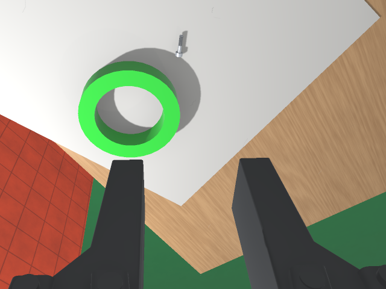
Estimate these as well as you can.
The bolt seen at [179, 50] is at a depth of 37 cm.
The depth of point [26, 250] is 71 cm.
The z-distance from the camera to point [340, 107] is 44 cm.
